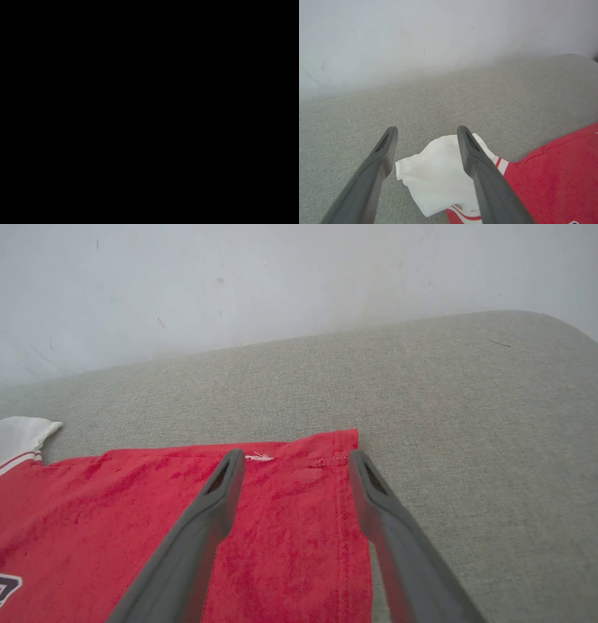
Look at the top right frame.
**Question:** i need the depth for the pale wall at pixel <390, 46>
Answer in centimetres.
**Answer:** 33.8 centimetres.

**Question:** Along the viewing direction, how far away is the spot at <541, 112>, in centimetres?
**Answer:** 31.7 centimetres.

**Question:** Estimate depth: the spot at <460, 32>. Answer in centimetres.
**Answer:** 38.8 centimetres.

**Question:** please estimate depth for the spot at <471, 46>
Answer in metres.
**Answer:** 0.446 metres.

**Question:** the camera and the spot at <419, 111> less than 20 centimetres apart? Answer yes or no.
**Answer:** No.

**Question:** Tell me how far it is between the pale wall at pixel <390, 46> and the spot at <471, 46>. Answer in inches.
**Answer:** 8.9 inches.

